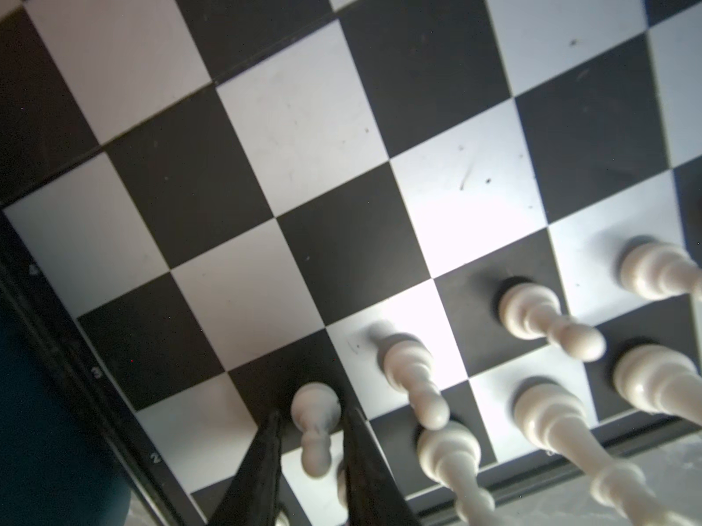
[request] Checking: how far is the point at (495,103) from my camera right now?
1) 3 centimetres
2) 8 centimetres
3) 5 centimetres
4) 15 centimetres
[reply] 2)
[request] what depth is the point at (222,141) at
1) 2 centimetres
2) 8 centimetres
3) 16 centimetres
4) 4 centimetres
[reply] 2)
[request] Can you estimate how far the point at (657,82) is from the point at (608,302)?
1) 8 centimetres
2) 12 centimetres
3) 6 centimetres
[reply] 3)
